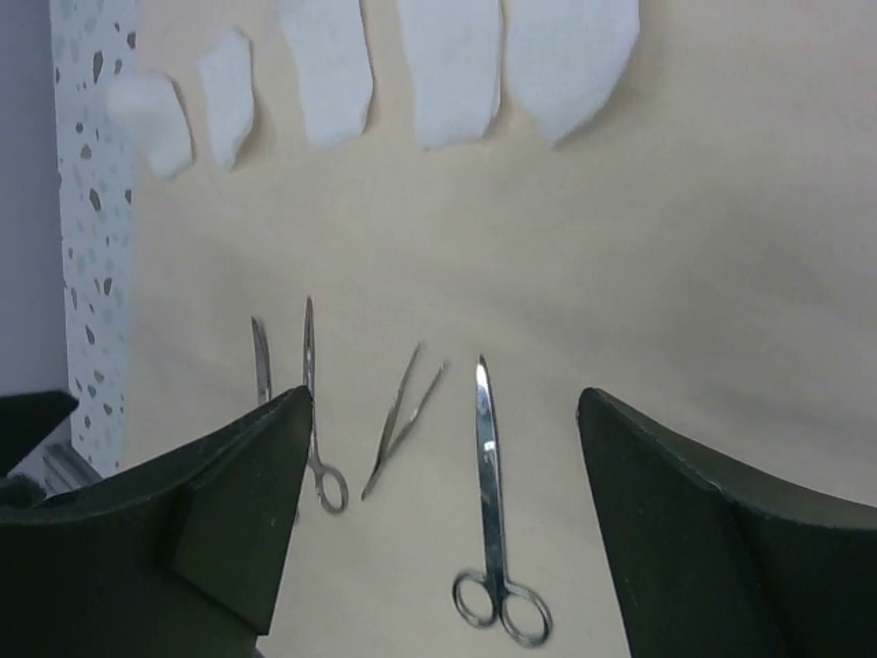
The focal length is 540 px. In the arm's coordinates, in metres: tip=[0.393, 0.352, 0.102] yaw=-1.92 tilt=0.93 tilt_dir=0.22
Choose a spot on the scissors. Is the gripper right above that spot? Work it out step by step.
Scissors: at (491, 579)
Spot straight below the gripper: (564, 361)
Error right in the picture ≈ -0.036 m
Error up in the picture ≈ -0.109 m
Picture right, in the arm's axes = (cos(yaw), sin(yaw)) = (cos(-1.92), sin(-1.92)) = (-0.342, -0.940)
Picture up, in the arm's axes = (-sin(yaw), cos(yaw)) = (0.940, -0.342)
Move = error right · picture right + error up · picture up = -0.036 · (-0.342, -0.940) + (-0.109) · (0.940, -0.342) = (-0.090, 0.071) m
Goal = tip + move = (0.393, 0.352) + (-0.090, 0.071) = (0.303, 0.423) m
Length of the move = √((-0.090)² + 0.071²) = 0.115 m
Lined up (within 0.02 m)? 0.115 ≥ 0.02, so no
